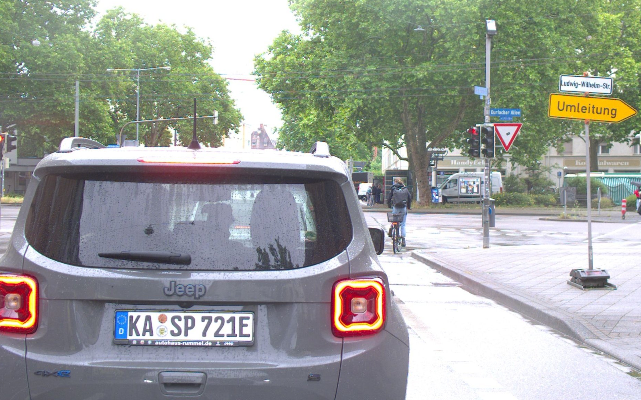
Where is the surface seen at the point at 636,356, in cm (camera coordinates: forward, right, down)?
(1093, 291, 144)

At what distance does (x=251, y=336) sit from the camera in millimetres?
4390

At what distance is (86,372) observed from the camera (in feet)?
14.2

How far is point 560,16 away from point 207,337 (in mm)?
73186

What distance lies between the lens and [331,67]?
7308cm

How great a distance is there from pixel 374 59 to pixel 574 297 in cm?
5817

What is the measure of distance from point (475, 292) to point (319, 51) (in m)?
59.7

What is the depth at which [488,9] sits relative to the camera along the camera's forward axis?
68.5 metres

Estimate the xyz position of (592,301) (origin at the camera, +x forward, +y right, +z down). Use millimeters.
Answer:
(14887, 3410, 1270)

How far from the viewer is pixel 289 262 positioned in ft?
14.3

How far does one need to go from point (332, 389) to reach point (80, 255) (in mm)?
1052

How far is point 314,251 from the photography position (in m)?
4.43

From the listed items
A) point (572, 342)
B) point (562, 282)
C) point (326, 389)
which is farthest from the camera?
point (562, 282)

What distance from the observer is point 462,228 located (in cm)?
4009

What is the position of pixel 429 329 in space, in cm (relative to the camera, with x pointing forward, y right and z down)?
(1284, 118, 139)

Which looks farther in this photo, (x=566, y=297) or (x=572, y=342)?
(x=566, y=297)

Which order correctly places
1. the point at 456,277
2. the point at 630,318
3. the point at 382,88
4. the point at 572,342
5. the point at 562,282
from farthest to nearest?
the point at 382,88
the point at 456,277
the point at 562,282
the point at 630,318
the point at 572,342

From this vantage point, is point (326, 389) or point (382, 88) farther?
point (382, 88)

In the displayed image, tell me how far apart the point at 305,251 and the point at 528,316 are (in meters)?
10.7

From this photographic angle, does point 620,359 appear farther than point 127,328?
Yes

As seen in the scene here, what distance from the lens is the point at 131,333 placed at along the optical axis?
4373 millimetres

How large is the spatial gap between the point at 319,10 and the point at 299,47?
709 centimetres

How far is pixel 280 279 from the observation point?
14.3ft
